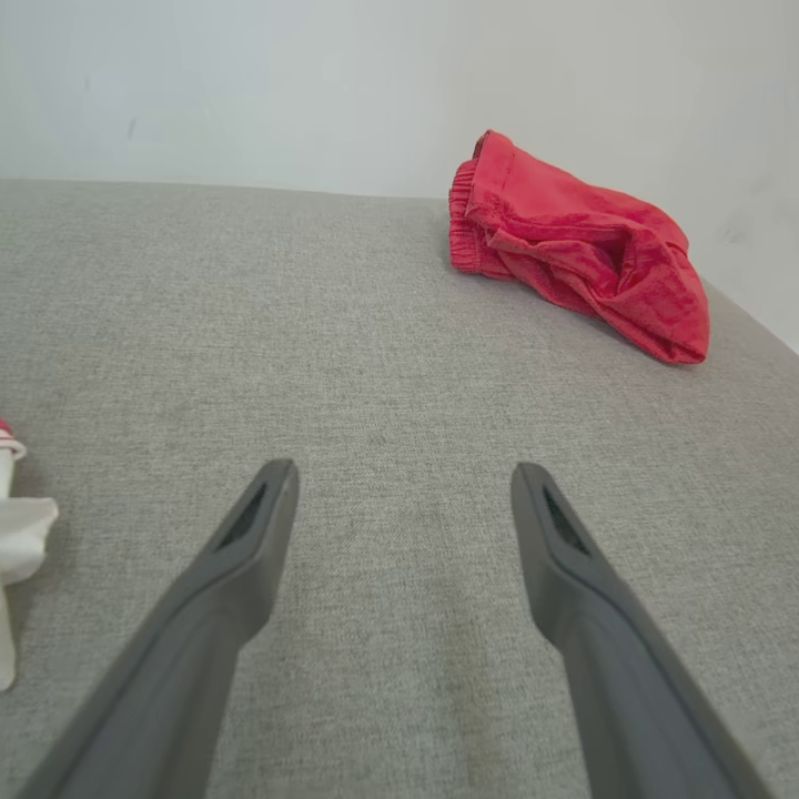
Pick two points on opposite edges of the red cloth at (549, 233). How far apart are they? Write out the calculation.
Actual size ≈ 14.8 cm
Endpoints: (450, 189), (706, 303)
Size in pixels = √((706 − 450)² + (303 − 189)²) = 280 px
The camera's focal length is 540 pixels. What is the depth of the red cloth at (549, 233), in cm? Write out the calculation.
Distance = focal length × actual size ÷ size in pixels = 540 × 14.8 ÷ 280 = 28.5 cm
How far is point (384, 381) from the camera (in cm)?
22.4
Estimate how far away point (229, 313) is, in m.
0.243
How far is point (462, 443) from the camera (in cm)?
20.7
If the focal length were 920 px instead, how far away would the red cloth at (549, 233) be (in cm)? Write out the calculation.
Distance = focal length × actual size ÷ size in pixels = 920 × 14.8 ÷ 280 = 48.6 cm
